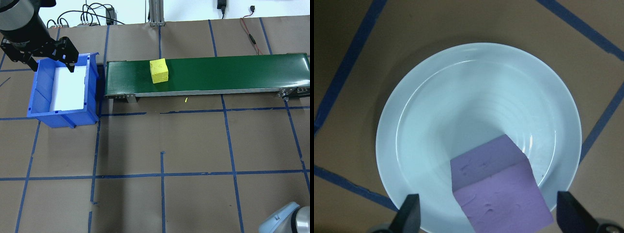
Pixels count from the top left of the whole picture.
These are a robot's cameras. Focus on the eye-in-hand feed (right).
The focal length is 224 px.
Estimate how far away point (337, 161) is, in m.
0.21
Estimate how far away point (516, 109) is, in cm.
21.0
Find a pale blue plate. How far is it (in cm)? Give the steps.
Position in the image: (478, 136)
Endpoints: (377, 164), (575, 106)
Size in the image = sqrt((575 - 377)^2 + (164 - 106)^2) = 206 px
Physical size: about 18.7 cm
Depth = focal length * physical size / size in the image = 224 * 18.7 / 206 = 20.3 cm
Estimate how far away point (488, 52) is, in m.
0.20
